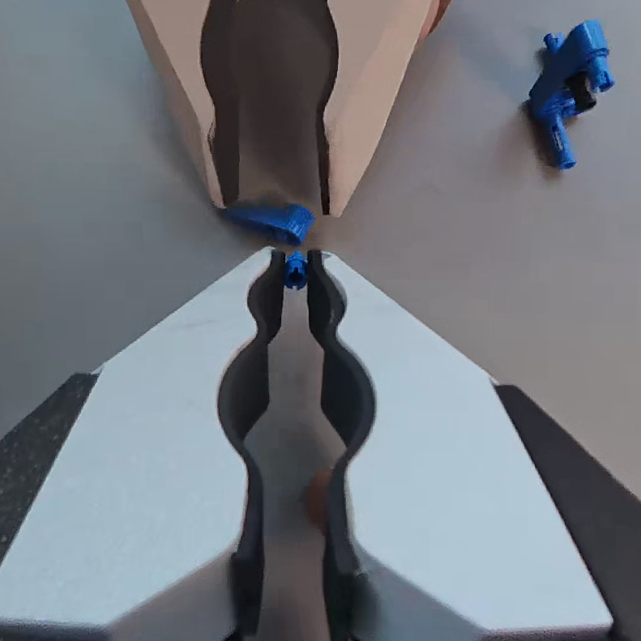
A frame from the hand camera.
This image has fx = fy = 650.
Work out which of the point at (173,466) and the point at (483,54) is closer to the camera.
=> The point at (173,466).
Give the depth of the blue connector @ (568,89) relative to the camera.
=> Its depth is about 16.7 centimeters.
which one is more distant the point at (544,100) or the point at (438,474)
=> That's the point at (544,100).
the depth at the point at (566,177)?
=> The depth is 17.9 centimeters.
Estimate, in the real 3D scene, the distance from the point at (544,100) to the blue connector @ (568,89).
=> Estimated: 0.7 centimeters.
